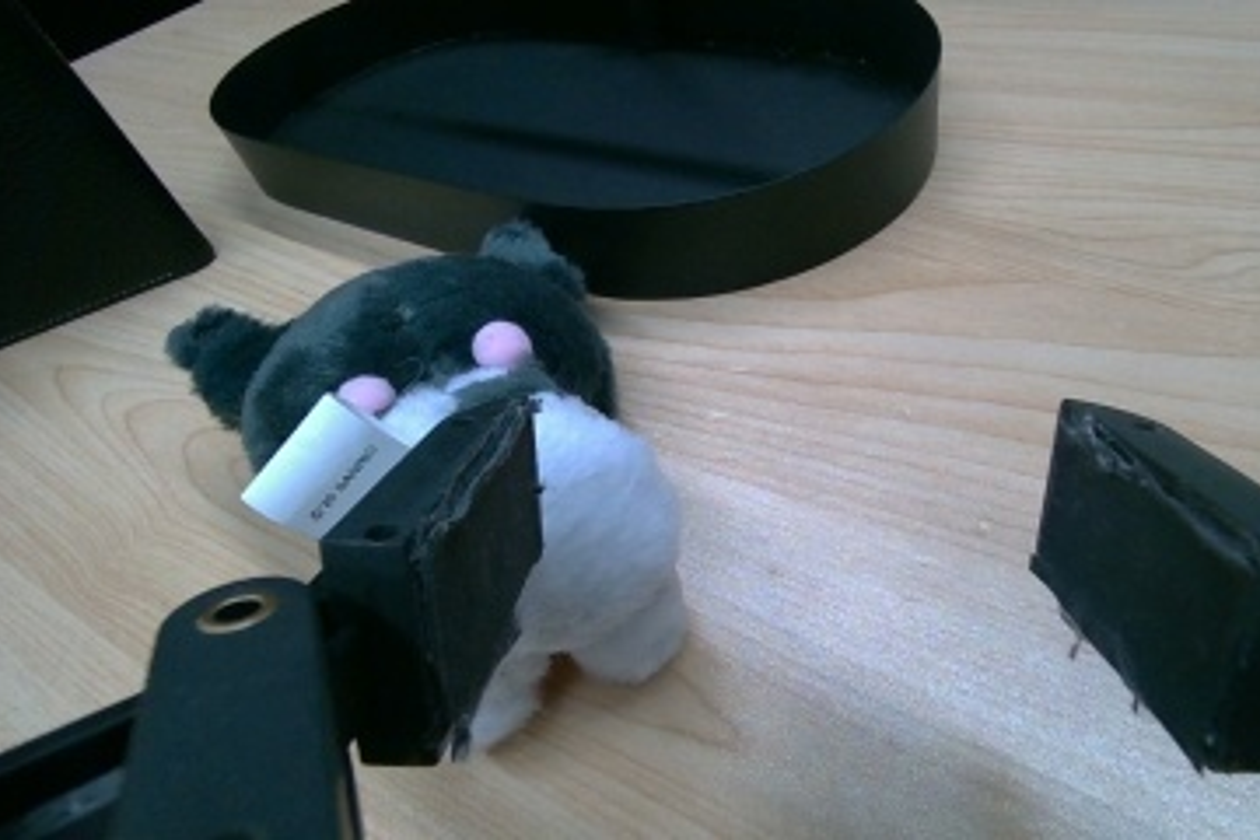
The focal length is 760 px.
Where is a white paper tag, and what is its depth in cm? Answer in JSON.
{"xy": [337, 453], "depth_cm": 9.9}
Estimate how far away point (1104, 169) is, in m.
0.220
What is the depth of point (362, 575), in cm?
6.5
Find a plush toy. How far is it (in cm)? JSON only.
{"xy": [446, 327], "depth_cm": 14.2}
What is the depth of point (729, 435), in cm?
17.4
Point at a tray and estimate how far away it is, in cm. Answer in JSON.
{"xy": [698, 131], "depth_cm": 26.9}
